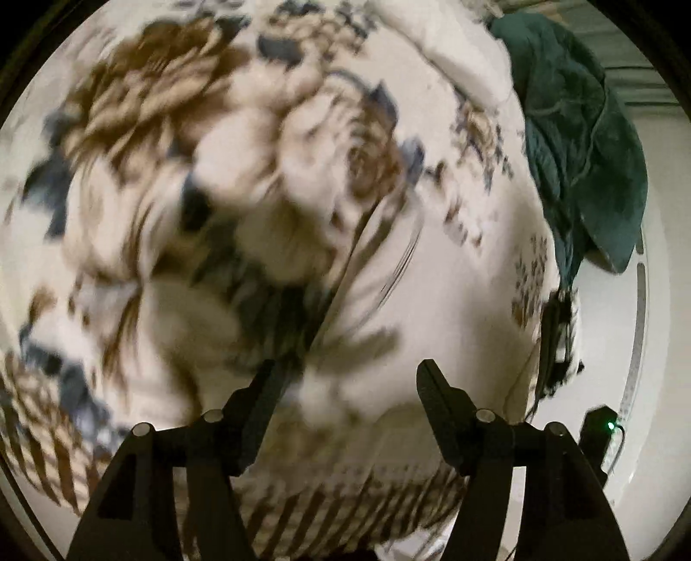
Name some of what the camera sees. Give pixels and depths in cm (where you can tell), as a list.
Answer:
- brown striped hem (345,509): 21.2 cm
- dark green garment (579,142)
- green light (611,426)

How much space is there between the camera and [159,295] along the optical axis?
123mm

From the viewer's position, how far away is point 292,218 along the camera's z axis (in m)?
0.170

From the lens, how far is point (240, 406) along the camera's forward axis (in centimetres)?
8.1

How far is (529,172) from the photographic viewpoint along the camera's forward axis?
0.431m

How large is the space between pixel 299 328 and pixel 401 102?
0.252 m

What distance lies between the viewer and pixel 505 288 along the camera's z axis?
356 mm

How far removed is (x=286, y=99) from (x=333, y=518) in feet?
1.274

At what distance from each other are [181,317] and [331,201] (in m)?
0.130

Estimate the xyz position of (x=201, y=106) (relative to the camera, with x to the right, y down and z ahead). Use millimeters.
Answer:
(-95, -121, 121)

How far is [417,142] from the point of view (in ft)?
0.800

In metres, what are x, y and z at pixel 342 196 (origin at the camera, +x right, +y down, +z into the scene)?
(-0.004, -0.072, 0.192)

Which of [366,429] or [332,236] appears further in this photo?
[366,429]

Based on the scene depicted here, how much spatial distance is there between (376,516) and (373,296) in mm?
282

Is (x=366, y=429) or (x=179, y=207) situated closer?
(x=179, y=207)

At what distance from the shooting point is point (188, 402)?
0.443ft

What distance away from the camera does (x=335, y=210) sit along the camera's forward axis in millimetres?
189
